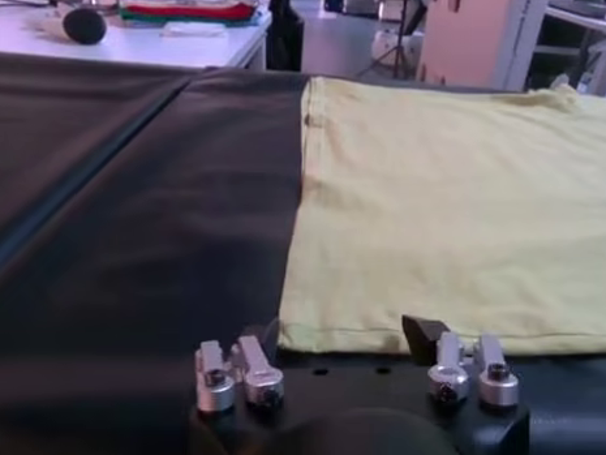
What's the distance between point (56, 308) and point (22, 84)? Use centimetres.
approx. 43.9 cm
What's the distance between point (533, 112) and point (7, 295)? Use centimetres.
approx. 59.8 cm
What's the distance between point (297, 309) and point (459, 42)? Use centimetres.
approx. 144.2 cm
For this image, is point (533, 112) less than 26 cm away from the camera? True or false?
false
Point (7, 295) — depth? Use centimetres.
approx. 25.5 cm
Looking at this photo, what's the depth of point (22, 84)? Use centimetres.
approx. 55.7 cm
